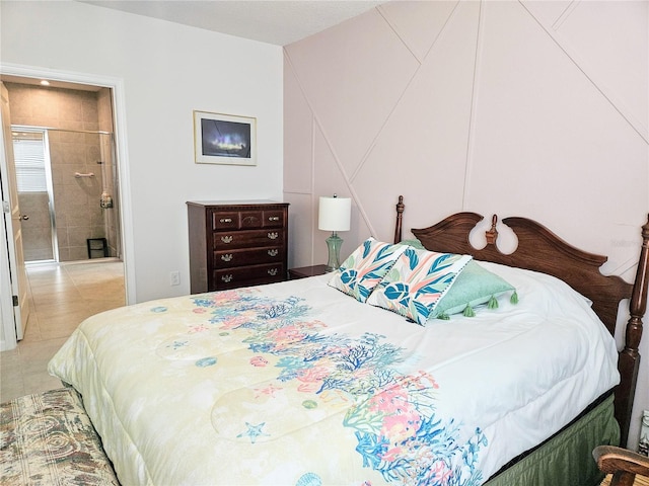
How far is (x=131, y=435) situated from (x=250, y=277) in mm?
2448

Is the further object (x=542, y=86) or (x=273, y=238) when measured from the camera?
(x=273, y=238)

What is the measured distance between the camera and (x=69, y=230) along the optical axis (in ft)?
20.7

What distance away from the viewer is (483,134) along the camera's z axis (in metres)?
2.46

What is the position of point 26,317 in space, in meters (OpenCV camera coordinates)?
(-2.64, 0.66, 3.67)

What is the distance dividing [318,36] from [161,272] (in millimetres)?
2501

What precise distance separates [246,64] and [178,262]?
1.97 m

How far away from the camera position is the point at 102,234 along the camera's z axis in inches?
260

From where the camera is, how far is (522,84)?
88.7 inches

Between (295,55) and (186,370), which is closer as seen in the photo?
(186,370)

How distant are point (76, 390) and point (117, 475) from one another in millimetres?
618

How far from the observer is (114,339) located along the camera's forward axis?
1.62 meters

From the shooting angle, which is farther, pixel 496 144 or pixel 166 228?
pixel 166 228

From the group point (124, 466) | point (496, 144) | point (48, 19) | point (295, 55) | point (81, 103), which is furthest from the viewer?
point (81, 103)

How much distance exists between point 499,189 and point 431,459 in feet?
5.54

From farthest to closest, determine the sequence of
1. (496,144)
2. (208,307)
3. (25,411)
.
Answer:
(496,144) > (208,307) > (25,411)

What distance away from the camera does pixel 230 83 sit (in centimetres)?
385

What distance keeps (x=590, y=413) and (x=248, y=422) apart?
1.58 meters

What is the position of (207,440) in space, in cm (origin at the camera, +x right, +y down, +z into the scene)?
(-29, 49, 102)

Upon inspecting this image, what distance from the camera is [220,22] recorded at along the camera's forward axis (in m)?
3.47

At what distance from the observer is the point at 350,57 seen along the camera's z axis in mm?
3324

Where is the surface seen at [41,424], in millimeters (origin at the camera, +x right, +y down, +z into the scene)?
(-975, 626, 1426)

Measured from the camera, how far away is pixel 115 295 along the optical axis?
4.65 metres
